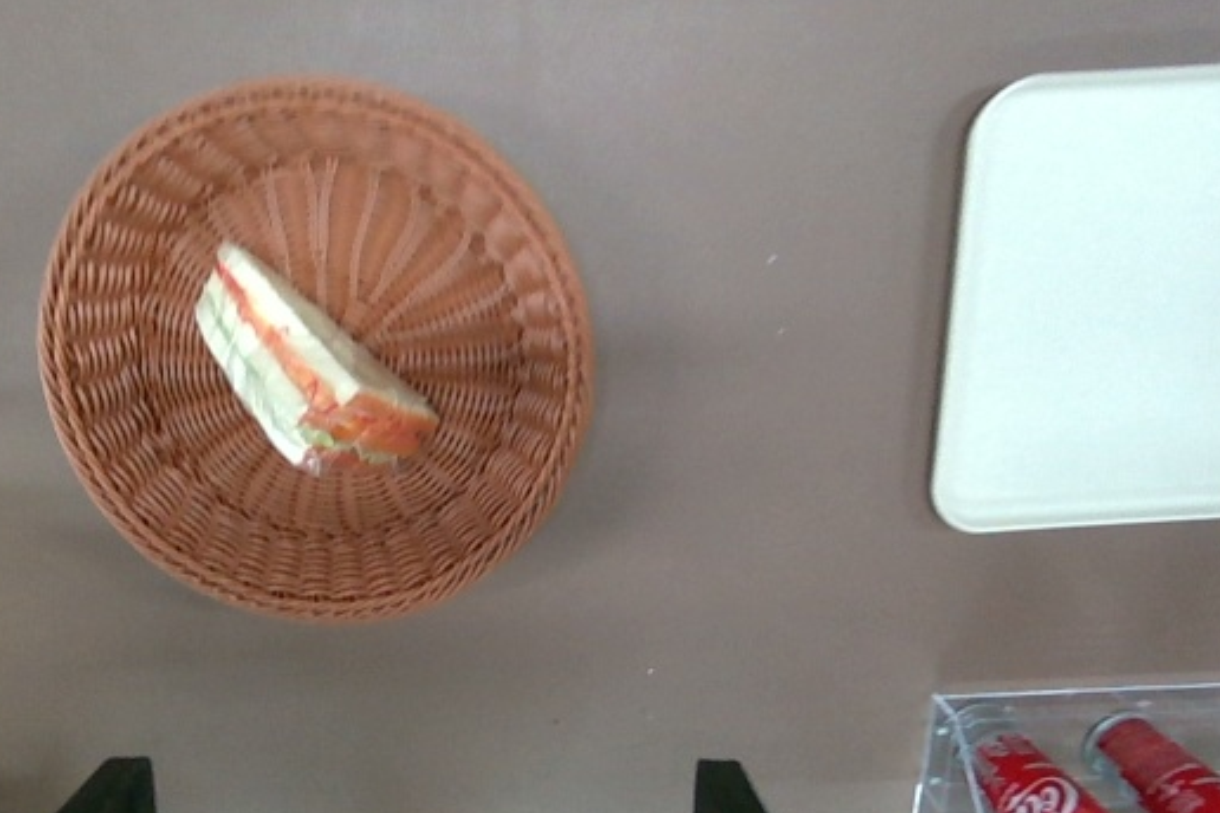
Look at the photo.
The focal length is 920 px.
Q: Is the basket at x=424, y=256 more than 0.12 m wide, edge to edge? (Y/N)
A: Y
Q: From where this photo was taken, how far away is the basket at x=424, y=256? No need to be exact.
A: Looks like 0.51 m.
